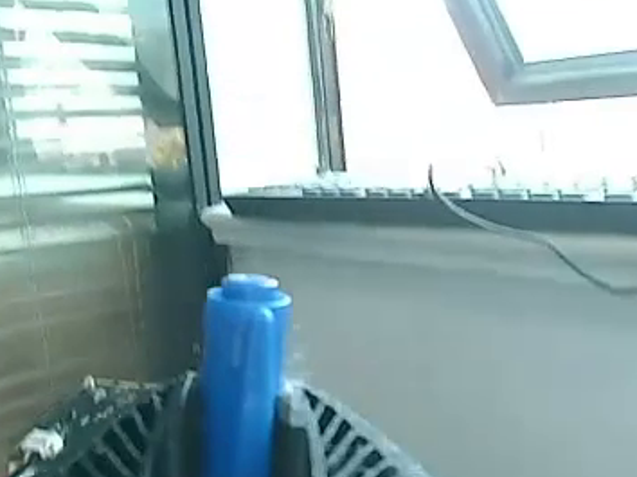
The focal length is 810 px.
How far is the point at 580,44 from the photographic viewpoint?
1.029 meters

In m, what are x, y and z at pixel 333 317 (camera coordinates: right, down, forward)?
(0.014, 0.072, 0.732)

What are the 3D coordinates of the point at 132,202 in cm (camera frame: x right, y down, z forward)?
(-18.9, -3.7, 81.6)

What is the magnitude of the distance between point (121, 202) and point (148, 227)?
3.9 cm

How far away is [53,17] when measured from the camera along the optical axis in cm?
76.4

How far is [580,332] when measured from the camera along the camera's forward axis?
54.8 cm

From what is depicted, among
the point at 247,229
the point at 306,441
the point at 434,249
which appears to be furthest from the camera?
the point at 247,229

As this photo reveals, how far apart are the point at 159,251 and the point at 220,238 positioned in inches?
3.23

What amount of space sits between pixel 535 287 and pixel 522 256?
4.5 cm

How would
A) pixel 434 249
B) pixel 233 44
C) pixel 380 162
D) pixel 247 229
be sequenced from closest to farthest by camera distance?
pixel 434 249 < pixel 247 229 < pixel 233 44 < pixel 380 162

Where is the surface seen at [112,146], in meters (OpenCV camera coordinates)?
(-0.206, -0.092, 0.802)

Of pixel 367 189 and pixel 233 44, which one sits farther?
pixel 233 44

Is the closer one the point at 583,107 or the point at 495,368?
the point at 495,368

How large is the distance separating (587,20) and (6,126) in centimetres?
68.6

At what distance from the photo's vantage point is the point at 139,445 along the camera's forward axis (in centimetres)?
11.1

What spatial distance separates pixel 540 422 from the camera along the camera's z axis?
58.7 centimetres

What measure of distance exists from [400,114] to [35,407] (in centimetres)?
57.9

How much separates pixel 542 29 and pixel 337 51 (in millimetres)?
276

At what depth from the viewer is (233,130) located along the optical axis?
887mm

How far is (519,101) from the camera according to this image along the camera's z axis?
3.614 feet

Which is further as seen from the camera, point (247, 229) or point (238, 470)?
point (247, 229)

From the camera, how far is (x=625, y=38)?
0.985 m

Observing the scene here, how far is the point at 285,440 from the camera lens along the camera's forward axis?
0.122m
